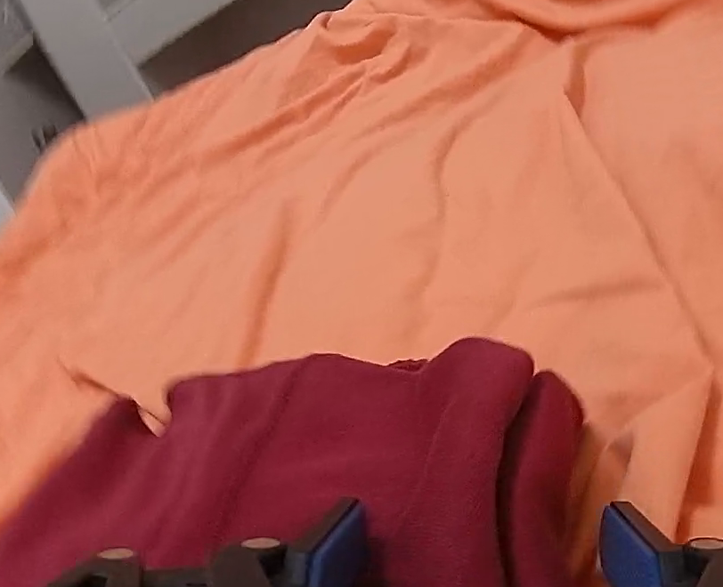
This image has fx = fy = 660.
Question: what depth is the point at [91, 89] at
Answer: 1.968 m

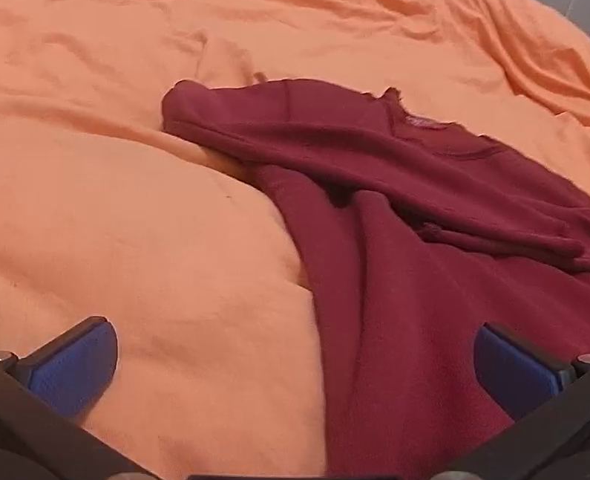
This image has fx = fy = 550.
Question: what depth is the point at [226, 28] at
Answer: 0.685 m

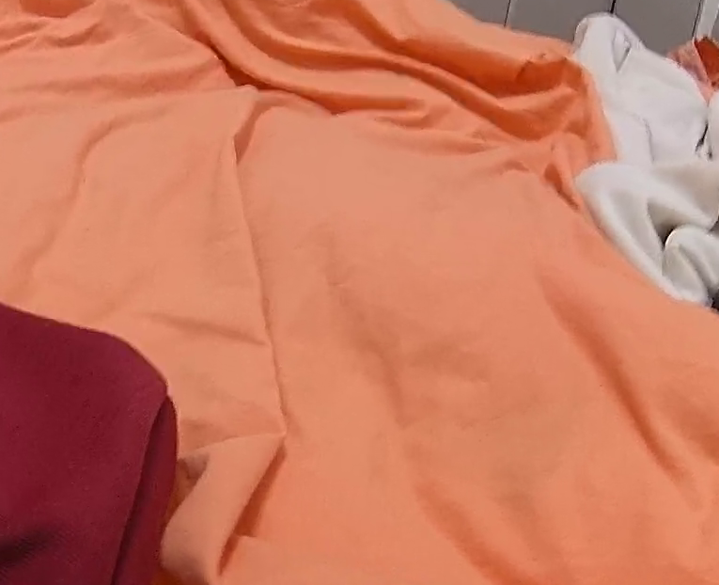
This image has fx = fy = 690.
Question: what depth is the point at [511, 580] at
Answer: 0.232 m

